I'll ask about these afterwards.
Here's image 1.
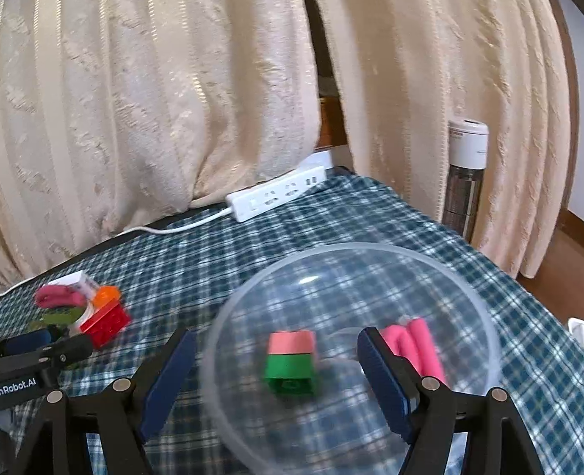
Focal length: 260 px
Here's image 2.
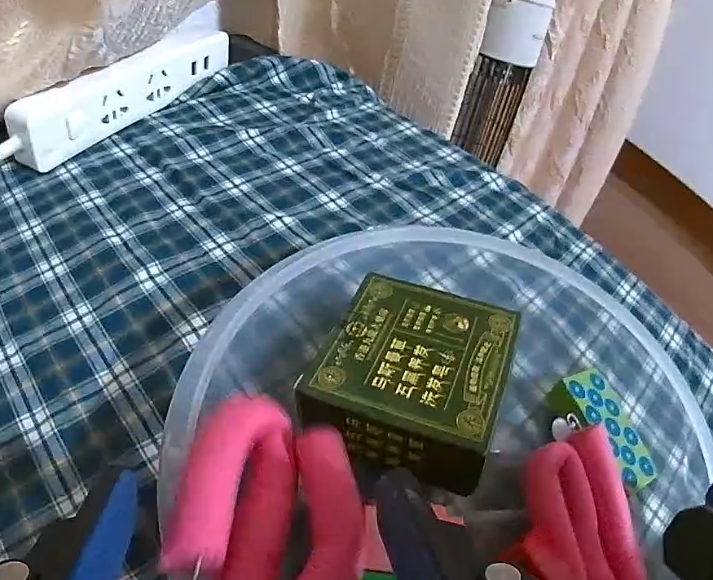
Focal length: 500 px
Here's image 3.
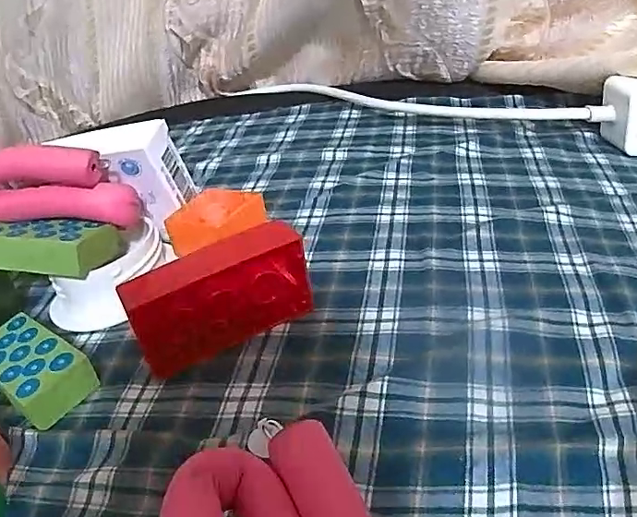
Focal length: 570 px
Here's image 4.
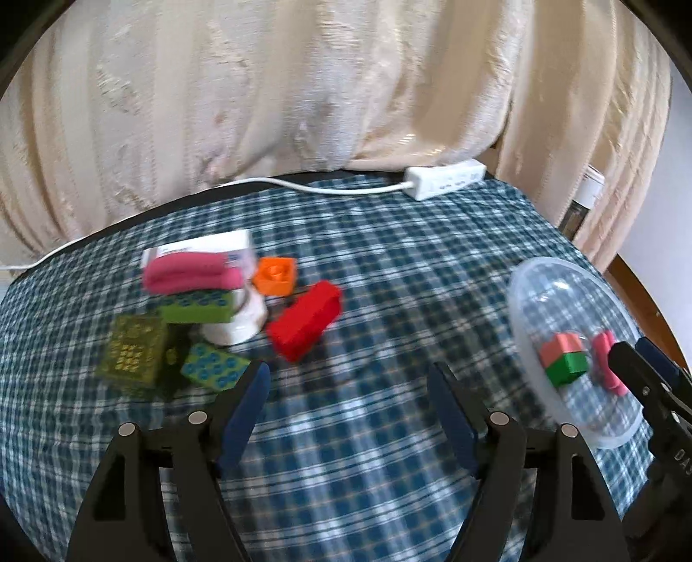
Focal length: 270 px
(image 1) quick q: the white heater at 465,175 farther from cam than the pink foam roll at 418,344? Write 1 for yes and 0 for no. 1
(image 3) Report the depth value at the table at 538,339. About 7 inches.
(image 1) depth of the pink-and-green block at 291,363 Close to 6 inches.
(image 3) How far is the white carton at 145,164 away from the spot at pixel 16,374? That's roughly 4 inches.
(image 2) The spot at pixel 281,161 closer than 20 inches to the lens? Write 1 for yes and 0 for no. 1
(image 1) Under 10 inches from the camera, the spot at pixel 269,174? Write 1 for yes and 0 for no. 0
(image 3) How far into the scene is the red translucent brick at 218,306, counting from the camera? Close to 7 inches.
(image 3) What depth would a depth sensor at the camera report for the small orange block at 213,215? 10 inches from the camera.
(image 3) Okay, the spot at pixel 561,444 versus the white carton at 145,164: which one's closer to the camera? The closer one is the spot at pixel 561,444.
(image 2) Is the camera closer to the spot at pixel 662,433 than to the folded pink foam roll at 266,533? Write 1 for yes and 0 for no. 0
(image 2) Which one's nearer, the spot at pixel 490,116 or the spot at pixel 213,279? Going with the spot at pixel 213,279.
